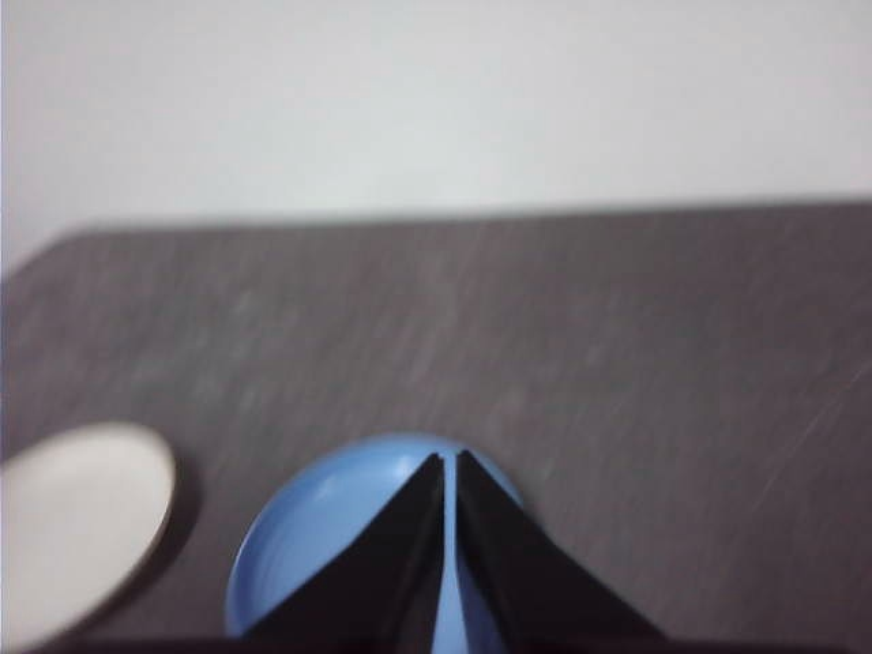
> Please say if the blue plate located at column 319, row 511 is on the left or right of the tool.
left
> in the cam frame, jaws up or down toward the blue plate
down
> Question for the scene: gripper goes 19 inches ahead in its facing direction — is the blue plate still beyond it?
no
